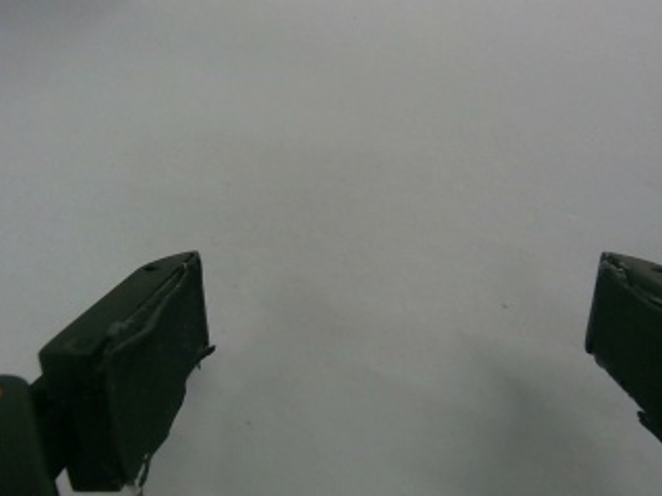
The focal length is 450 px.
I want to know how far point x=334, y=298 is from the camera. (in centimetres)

12.8 cm.

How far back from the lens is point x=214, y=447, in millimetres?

108 mm.

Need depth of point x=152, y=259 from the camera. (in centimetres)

13.3 cm.

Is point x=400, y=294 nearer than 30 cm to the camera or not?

Yes.

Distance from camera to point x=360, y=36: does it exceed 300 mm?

No.

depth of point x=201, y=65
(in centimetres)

17.7 cm.

